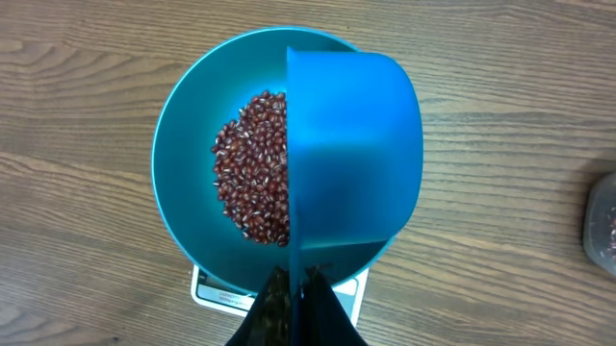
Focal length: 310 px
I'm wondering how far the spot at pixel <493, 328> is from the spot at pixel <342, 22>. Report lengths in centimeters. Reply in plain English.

A string stretched from the spot at pixel <342, 22> to the spot at pixel <493, 328> would measure 30.5 centimetres.

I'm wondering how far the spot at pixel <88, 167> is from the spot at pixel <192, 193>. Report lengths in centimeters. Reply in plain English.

A string stretched from the spot at pixel <192, 193> to the spot at pixel <88, 167> would measure 17.1 centimetres.

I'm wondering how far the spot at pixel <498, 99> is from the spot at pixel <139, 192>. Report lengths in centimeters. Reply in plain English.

A string stretched from the spot at pixel <139, 192> to the spot at pixel <498, 99> would measure 34.9 centimetres.

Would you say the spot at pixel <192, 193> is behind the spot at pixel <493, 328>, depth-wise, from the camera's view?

No.

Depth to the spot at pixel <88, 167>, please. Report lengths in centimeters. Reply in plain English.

Relative to the camera, the spot at pixel <88, 167> sits at a depth of 32.1 centimetres.

